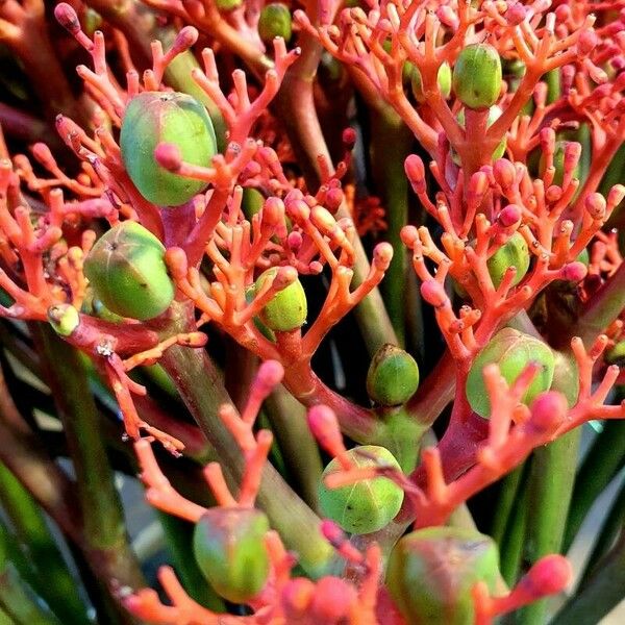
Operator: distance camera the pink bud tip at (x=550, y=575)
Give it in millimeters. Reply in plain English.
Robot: About 120 millimeters.
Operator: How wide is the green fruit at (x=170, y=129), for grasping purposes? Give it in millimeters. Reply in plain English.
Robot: roughly 12 millimeters
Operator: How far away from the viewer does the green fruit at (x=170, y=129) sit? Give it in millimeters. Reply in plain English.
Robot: Close to 145 millimeters.
